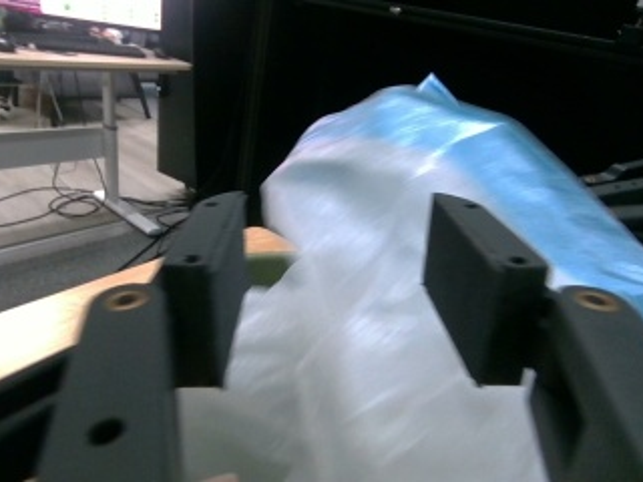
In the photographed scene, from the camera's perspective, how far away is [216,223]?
9.5 centimetres

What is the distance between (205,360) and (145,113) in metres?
3.928

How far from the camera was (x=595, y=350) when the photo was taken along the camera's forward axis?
0.061 m

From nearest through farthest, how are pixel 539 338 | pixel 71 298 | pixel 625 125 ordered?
pixel 539 338 → pixel 71 298 → pixel 625 125

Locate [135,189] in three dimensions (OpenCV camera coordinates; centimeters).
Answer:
(-98.9, -27.3, 229.1)

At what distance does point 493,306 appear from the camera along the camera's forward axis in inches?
3.03

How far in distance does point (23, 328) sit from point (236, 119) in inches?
56.28

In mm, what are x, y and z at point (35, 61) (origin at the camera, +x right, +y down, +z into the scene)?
(-836, -526, 1242)

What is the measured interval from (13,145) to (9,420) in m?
1.986

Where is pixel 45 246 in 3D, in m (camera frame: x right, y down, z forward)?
(-1.088, 0.019, 1.680)

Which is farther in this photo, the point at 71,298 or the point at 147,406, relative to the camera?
the point at 71,298

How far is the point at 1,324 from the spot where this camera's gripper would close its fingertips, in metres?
0.503

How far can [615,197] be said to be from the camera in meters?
0.213

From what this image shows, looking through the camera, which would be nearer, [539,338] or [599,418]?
[599,418]

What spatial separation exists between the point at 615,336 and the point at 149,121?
381.3cm

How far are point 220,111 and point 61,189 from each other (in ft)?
3.215

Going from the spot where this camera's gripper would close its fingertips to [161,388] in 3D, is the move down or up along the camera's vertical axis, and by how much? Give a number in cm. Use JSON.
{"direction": "down", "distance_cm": 2.3}

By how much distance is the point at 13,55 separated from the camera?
123.6 cm

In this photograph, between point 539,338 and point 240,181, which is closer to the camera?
point 539,338

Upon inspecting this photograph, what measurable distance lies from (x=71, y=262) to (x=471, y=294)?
1846 mm

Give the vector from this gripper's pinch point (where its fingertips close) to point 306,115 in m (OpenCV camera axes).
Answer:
(-0.060, -0.471, 1.543)

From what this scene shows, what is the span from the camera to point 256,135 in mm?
1621

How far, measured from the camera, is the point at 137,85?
3.543 meters

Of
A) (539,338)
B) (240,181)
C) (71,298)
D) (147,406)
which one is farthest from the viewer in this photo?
(240,181)

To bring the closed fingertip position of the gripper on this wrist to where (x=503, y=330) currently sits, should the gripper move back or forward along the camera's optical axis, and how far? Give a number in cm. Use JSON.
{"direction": "back", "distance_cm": 2.9}

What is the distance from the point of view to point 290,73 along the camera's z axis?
1.552 m

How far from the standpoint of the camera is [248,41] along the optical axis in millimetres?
1567
